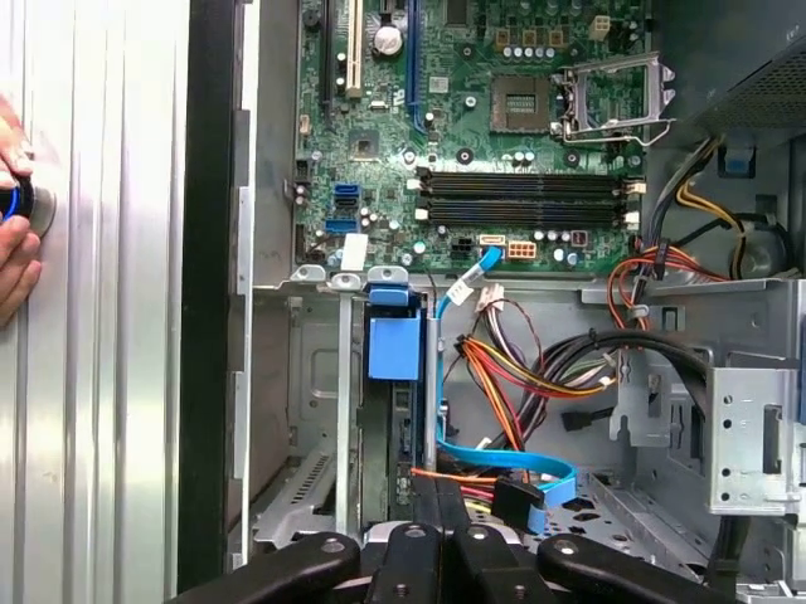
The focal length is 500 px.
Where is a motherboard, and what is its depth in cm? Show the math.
Pixel: (462, 131)
Endpoints: (298, 134), (640, 137)
Span in pixels = √((640 − 298)² + (137 − 134)²) = 342 px
Physical span ≈ 23.3 cm
Distance = focal length × physical span ÷ span in pixels = 500 × 23.3 ÷ 342 = 34.1 cm
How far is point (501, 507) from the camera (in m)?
0.17
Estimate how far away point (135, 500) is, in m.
0.38
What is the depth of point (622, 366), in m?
0.30
